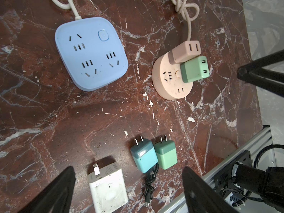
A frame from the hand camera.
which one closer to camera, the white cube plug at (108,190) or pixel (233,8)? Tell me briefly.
Closer: the white cube plug at (108,190)
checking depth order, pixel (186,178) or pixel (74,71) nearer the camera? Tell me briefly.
Should be pixel (186,178).
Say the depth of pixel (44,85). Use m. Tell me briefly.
0.171 m from the camera.
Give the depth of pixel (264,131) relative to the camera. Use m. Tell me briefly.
0.545 m, roughly.
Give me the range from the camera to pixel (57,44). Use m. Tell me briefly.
Maybe 0.158 m.
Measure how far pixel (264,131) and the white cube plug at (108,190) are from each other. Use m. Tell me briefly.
0.660 m or so.
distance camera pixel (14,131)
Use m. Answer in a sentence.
I'd say 0.152 m.
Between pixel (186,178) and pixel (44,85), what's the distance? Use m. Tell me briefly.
Straight line: 0.215 m.
